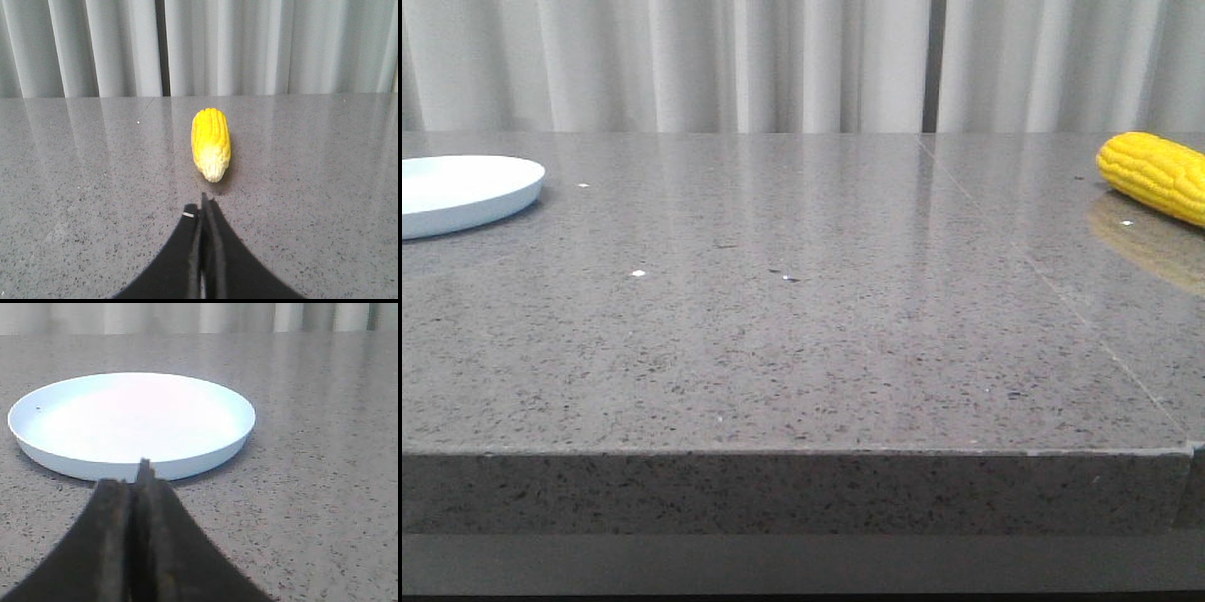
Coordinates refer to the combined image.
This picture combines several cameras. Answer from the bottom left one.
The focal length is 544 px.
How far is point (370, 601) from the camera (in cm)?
24.2
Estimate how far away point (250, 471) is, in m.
0.361
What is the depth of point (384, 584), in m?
0.253
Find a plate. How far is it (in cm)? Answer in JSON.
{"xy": [132, 422], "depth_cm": 44.4}
